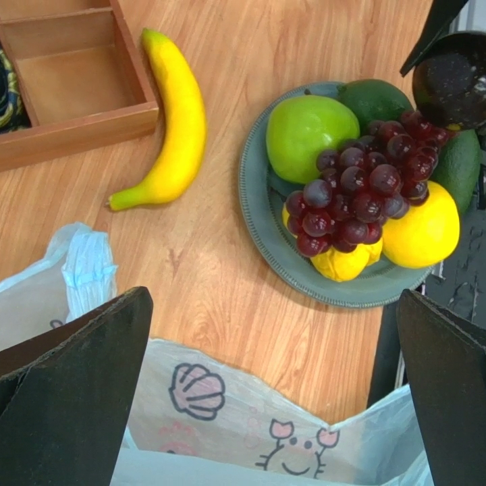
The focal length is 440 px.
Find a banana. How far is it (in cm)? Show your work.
Pixel: (172, 174)
Opposite edges: (151, 204), (181, 52)
Size in the image = sqrt((181 - 151)**2 + (204 - 52)**2) = 155 px
Physical size ~ 13.5 cm
Distance from the camera = focal length * physical size / size in the image = 440 * 13.5 / 155 = 38.3 cm
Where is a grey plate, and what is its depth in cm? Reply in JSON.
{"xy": [385, 279], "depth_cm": 41.0}
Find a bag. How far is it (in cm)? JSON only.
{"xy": [7, 302], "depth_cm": 30.0}
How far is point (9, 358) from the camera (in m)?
0.087
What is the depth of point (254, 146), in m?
0.389
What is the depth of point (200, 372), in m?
0.352
